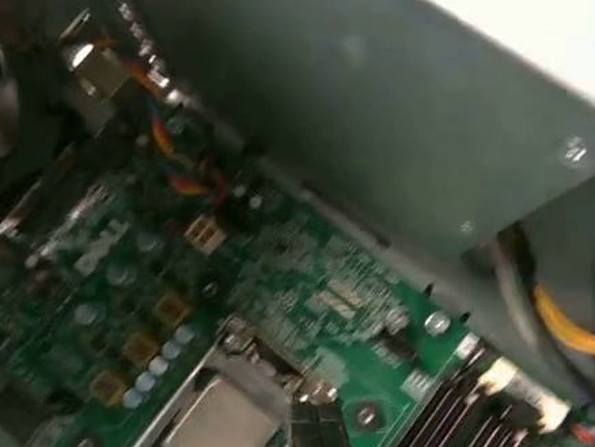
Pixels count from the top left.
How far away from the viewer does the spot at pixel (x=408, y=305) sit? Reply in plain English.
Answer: The scene depth at the spot at pixel (x=408, y=305) is 20.7 cm.
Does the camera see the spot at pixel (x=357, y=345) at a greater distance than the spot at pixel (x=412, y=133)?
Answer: Yes.
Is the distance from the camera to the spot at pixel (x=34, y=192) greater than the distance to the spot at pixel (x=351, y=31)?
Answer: Yes.
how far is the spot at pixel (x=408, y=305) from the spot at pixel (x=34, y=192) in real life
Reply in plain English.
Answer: Taking depth into account, the spot at pixel (x=34, y=192) and the spot at pixel (x=408, y=305) are 15.7 cm apart.
